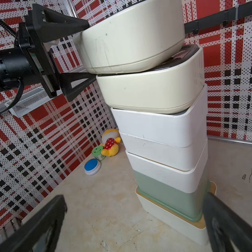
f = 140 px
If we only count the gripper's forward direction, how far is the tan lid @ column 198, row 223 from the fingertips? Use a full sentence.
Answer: The axial distance from the jaws to the tan lid @ column 198, row 223 is 5.5 inches.
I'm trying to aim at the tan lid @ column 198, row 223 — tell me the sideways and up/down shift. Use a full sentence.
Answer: To center the tan lid @ column 198, row 223 on the tool axis, the gripper moves 6.3 inches to the right and 10.2 inches down.
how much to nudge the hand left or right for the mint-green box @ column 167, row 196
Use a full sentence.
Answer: Relative to the jaws, the side-to-side position of the mint-green box @ column 167, row 196 is 3.6 inches to the right.
